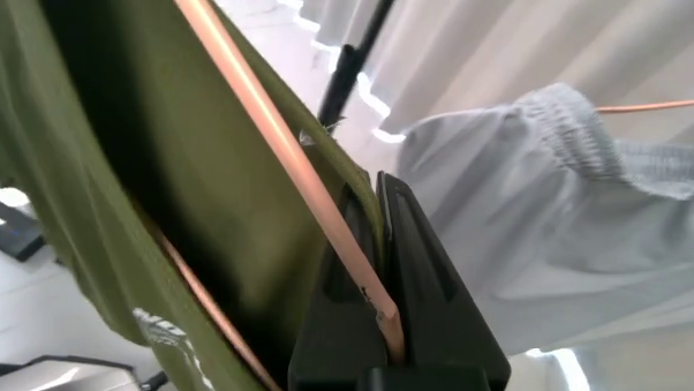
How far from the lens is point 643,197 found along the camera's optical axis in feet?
1.14

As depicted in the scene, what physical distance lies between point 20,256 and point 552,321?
46.74 inches

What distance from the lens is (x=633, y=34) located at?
819 millimetres

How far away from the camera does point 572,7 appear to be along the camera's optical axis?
35.40 inches

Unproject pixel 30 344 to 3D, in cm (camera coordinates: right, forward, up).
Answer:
(-74.7, 84.9, -35.2)

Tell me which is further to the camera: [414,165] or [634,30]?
[634,30]

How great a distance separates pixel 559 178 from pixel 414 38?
113.8cm

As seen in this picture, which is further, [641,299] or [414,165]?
[641,299]

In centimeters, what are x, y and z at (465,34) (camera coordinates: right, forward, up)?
(36.7, 115.7, 50.5)

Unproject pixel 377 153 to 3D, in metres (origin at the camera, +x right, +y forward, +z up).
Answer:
(0.121, 1.516, 0.170)

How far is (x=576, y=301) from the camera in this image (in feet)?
1.75

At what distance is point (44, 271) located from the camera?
0.93m

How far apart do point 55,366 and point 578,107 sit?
2.937ft

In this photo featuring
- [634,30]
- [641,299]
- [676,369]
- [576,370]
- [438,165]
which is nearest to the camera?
[438,165]

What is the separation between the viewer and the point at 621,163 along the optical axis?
28.7 cm

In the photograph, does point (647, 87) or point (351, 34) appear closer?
point (647, 87)

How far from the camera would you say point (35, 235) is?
913 mm

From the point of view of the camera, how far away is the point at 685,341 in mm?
968

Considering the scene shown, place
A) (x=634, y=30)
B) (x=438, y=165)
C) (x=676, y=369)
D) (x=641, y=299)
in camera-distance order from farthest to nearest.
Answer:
1. (x=676, y=369)
2. (x=634, y=30)
3. (x=641, y=299)
4. (x=438, y=165)

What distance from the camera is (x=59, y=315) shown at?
897 mm

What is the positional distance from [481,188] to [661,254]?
25.4cm

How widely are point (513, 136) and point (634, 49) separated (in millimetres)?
782

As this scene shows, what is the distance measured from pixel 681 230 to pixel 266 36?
161.9cm
